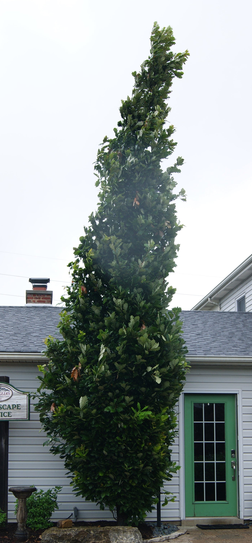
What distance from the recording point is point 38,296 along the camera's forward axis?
1108 centimetres

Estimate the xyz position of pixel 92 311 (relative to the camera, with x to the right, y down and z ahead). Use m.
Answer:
(-0.49, 0.59, 6.33)

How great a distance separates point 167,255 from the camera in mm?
6469

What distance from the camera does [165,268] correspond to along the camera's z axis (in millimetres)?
6463

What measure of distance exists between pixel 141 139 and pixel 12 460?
18.3 ft

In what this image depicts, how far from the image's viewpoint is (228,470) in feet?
24.7

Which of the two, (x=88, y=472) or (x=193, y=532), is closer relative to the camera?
(x=88, y=472)

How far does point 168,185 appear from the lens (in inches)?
264

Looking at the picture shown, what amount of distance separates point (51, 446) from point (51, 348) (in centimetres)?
188

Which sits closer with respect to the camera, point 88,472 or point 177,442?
point 88,472

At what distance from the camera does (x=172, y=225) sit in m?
6.62

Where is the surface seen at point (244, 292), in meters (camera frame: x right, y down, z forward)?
(3.52, 0.63, 12.86)

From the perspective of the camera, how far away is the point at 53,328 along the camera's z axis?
8.86 metres

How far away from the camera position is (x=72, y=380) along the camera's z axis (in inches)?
236

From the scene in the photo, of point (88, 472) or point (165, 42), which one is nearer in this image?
point (88, 472)

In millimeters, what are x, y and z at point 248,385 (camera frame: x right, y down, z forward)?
(2198, 2045, 7802)

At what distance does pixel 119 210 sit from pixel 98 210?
0.32 metres

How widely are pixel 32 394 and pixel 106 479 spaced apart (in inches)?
87.0

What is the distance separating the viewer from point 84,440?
5691 mm

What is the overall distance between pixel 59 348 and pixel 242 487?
4060 millimetres

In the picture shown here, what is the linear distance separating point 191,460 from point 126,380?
2.58 meters
